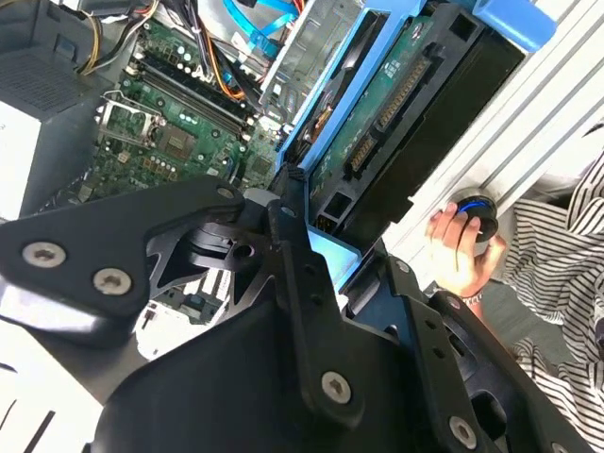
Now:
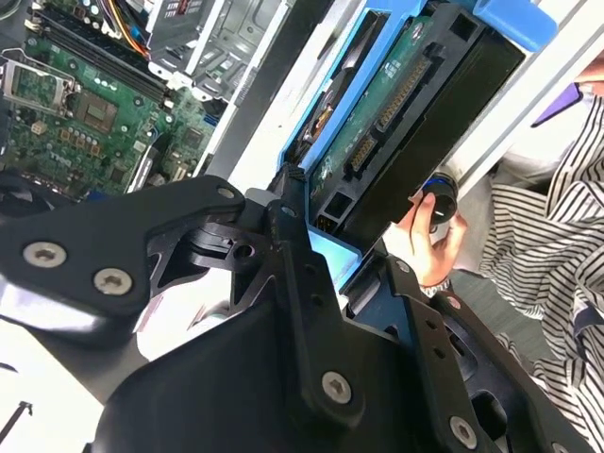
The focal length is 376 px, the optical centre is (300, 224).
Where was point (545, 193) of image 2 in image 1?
[566, 208]
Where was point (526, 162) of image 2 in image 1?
[549, 179]
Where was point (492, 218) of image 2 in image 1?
[514, 230]
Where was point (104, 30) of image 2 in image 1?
[194, 74]
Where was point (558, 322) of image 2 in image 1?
[578, 327]
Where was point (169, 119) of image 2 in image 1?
[242, 149]
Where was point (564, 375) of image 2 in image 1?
[587, 377]
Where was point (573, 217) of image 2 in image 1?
[593, 230]
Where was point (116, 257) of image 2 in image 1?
on the gripper
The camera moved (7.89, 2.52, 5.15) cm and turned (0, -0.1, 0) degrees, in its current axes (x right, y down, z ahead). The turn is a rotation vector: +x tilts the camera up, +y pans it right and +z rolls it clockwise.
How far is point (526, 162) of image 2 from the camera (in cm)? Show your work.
Same point in image 1: (549, 179)
Lens distortion: small
Without the rotation = (549, 179) rotated by (0, 0.1, 0) degrees = (550, 179)
Shift in x = 550 − 526 = 24 px
Pixels from centre = 550 − 300 = 250 px
Depth = (focal length × move right − pixels from centre × move ahead) ÷ shift = (376 × 7.89 − 250 × 5.15) ÷ 24 = (2966.64 − 1287.5) ÷ 24 = 1679.14 ÷ 24 = 70.0 cm
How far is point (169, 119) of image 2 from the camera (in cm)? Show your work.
Same point in image 1: (242, 149)
Lens distortion: small
Without the rotation = (242, 149) rotated by (0, 0.1, 0) degrees = (243, 149)
Shift in x = 243 − 169 = 74 px
Pixels from centre = 243 − 300 = -57 px
Depth = (focal length × move right − pixels from centre × move ahead) ÷ shift = (376 × 7.89 − (-57) × 5.15) ÷ 74 = (2966.64 − (-293.55)) ÷ 74 = 3260.19 ÷ 74 = 44.1 cm
